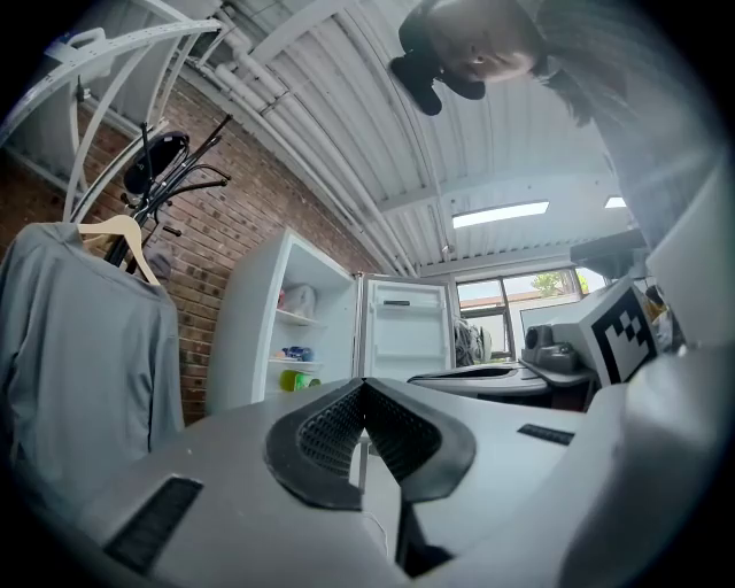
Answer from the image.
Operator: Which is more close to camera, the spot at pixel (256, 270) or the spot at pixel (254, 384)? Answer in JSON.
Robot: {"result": "spot at pixel (254, 384)"}
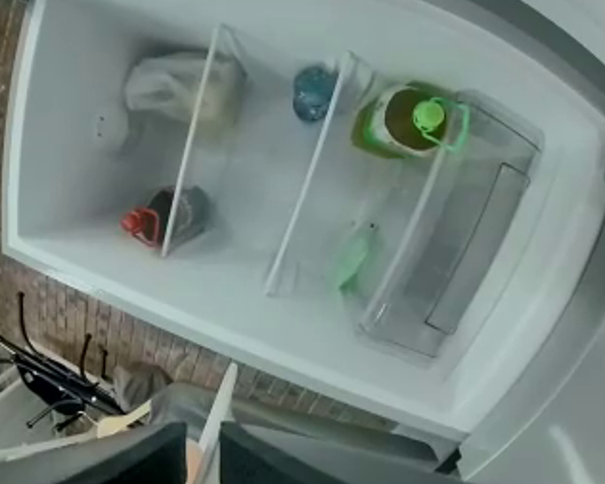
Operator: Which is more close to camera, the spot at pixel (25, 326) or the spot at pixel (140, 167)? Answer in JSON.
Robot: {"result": "spot at pixel (140, 167)"}
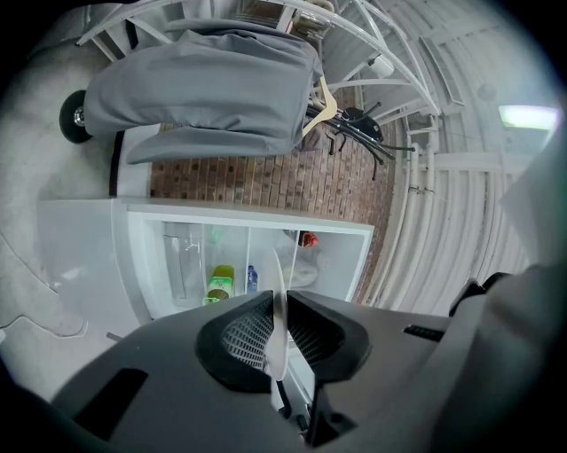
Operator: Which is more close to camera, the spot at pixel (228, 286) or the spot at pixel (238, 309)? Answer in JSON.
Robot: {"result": "spot at pixel (238, 309)"}
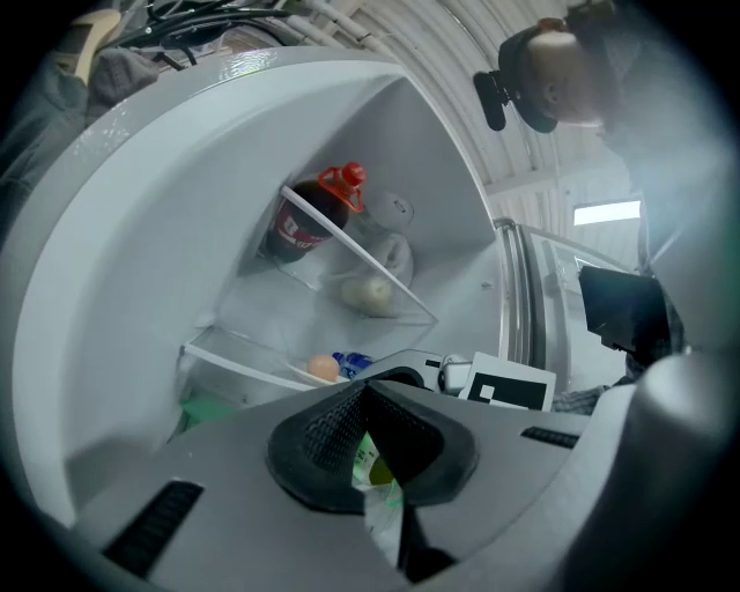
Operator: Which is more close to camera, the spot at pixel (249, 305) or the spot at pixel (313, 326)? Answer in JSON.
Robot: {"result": "spot at pixel (249, 305)"}
